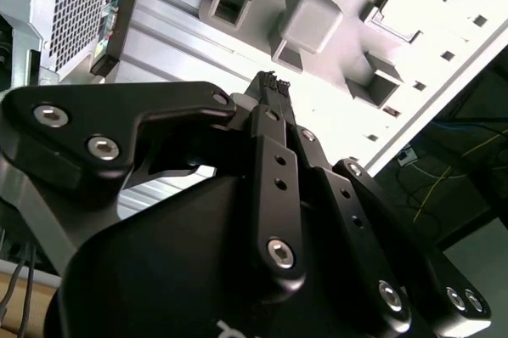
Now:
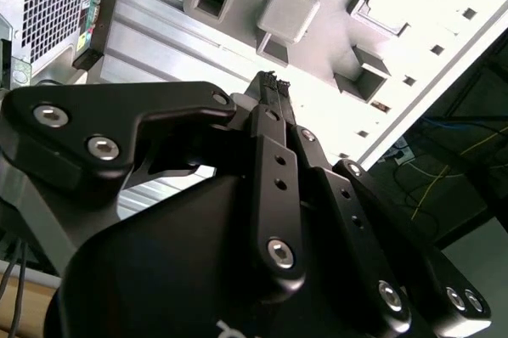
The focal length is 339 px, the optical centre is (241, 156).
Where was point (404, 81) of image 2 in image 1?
[414, 86]
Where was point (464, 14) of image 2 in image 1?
[475, 21]
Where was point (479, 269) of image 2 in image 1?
[481, 270]
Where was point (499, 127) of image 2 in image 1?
[501, 129]
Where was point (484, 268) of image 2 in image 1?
[486, 269]
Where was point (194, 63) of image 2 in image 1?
[207, 68]
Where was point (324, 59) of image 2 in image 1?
[336, 65]
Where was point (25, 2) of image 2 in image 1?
[55, 13]
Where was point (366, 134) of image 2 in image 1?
[376, 138]
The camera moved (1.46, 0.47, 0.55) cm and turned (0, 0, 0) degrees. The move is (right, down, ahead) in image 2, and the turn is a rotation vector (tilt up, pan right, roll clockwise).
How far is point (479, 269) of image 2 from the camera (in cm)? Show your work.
Match in image 1: (481, 270)
Lens distortion: too large to triangulate
Depth ≈ 156.8 cm
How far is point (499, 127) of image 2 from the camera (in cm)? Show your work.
Match in image 1: (501, 129)
Lens distortion: too large to triangulate
Depth ≈ 130.5 cm
